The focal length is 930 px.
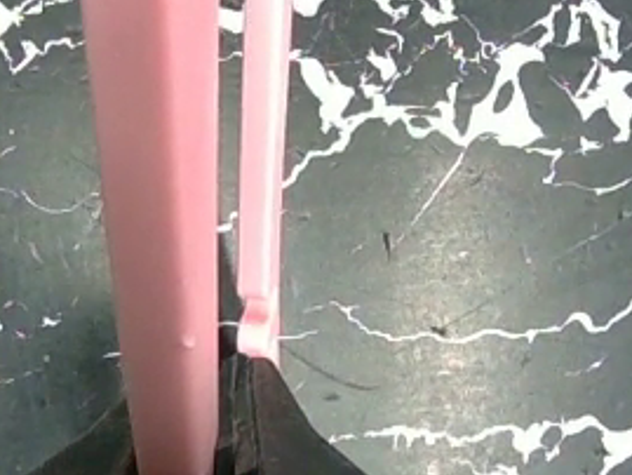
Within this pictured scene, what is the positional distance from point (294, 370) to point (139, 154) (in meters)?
0.175

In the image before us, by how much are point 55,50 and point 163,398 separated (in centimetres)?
15.5

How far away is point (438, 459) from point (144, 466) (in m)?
0.172

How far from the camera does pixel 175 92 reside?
0.064 m

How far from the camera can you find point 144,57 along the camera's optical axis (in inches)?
2.43

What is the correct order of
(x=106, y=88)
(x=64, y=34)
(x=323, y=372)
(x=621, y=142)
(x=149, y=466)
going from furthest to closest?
(x=621, y=142) > (x=323, y=372) > (x=64, y=34) > (x=149, y=466) > (x=106, y=88)

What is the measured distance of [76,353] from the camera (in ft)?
0.719

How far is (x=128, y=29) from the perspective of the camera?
6.1 cm

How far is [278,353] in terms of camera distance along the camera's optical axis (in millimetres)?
235

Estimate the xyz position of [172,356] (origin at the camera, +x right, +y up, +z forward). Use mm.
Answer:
(-12, -10, 78)

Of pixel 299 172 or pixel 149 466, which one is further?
pixel 299 172

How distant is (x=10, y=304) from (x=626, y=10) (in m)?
0.184

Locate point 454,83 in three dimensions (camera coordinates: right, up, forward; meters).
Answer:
(0.036, 0.041, 0.249)

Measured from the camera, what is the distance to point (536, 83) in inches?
10.12

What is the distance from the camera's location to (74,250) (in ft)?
0.717

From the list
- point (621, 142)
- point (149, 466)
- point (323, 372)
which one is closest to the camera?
point (149, 466)

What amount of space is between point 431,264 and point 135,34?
0.632 ft

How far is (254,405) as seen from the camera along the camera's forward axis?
0.114 metres

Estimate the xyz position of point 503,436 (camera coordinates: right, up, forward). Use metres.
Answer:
(0.051, -0.055, 0.255)

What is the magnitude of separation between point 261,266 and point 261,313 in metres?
0.012

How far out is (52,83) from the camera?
0.711 ft

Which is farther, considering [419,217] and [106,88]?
[419,217]
